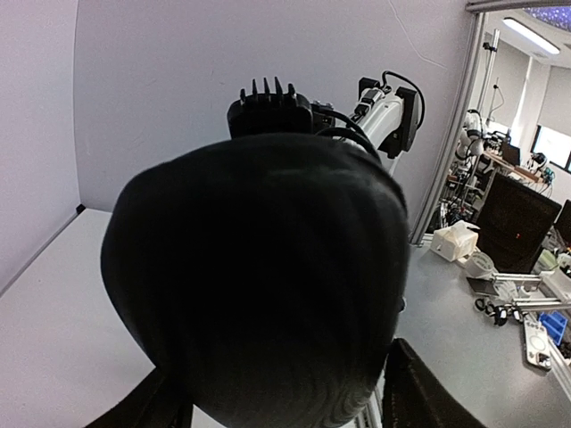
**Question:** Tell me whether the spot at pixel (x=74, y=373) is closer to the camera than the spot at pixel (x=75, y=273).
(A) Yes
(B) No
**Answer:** A

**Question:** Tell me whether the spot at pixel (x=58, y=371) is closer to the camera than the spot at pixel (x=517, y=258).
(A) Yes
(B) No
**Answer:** A

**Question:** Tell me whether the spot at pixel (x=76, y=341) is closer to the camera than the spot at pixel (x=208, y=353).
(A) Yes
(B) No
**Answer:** B

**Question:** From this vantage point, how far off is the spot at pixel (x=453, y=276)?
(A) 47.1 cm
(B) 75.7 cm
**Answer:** B

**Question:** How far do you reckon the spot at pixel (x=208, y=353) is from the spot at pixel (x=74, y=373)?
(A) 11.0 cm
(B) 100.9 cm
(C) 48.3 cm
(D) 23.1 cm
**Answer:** C

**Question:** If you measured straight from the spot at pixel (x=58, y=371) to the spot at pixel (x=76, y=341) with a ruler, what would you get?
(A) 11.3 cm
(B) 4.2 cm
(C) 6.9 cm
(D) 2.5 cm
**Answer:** C

